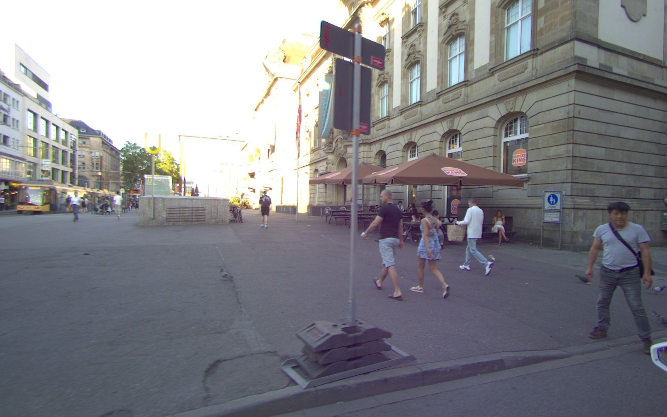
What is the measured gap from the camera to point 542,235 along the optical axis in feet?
43.4

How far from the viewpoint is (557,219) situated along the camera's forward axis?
12463mm

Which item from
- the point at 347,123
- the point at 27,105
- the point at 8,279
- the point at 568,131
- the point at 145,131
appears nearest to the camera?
the point at 347,123

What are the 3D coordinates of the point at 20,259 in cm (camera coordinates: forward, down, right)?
(716, 98, -661)

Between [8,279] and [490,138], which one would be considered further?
[490,138]

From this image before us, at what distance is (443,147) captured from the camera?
1947cm

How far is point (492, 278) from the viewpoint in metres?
7.18

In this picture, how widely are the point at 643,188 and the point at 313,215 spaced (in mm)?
16845

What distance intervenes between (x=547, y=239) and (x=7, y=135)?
7389 centimetres

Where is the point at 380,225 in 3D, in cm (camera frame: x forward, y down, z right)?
(570, 23, 74)

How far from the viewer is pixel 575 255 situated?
10.7m

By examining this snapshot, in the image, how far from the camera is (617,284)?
13.4ft

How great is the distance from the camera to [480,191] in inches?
647

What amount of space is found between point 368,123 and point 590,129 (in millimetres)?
13814

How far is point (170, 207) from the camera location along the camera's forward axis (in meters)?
17.6

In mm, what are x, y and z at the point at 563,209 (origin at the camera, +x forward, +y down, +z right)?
(12474, -66, 8305)

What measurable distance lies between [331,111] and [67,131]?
99488 millimetres

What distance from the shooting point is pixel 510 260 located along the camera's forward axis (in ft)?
31.5

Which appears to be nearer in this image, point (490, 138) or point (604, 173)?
point (604, 173)

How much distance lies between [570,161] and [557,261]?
486cm

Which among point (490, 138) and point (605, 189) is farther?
point (490, 138)

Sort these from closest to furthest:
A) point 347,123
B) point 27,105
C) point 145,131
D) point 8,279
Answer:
point 347,123, point 8,279, point 145,131, point 27,105

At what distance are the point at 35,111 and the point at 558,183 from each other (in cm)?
8301
